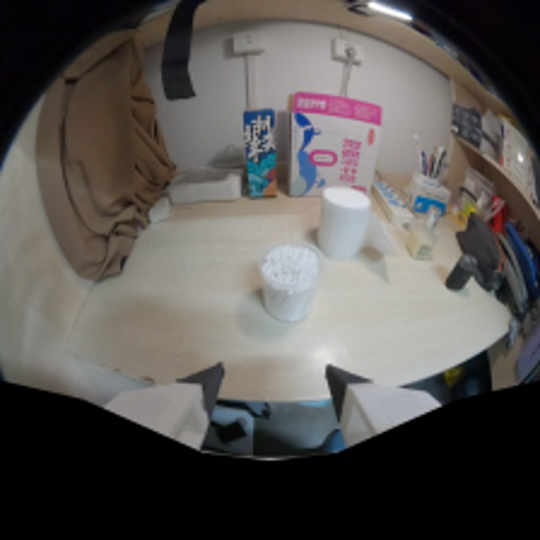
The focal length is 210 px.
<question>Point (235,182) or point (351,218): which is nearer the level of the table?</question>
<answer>Point (235,182) is lower.</answer>
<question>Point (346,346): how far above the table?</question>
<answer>It's 0.0 centimeters up.</answer>
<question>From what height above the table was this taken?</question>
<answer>It's 25.2 centimeters up.</answer>
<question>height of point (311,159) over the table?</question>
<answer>It's 11.1 centimeters up.</answer>
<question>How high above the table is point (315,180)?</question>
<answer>Its height is 5.4 centimeters.</answer>
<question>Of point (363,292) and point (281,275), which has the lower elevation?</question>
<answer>Point (363,292) is lower.</answer>
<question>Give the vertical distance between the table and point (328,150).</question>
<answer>It's 13.6 centimeters up.</answer>
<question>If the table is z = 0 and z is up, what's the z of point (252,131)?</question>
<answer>Its height is 18.2 centimeters.</answer>
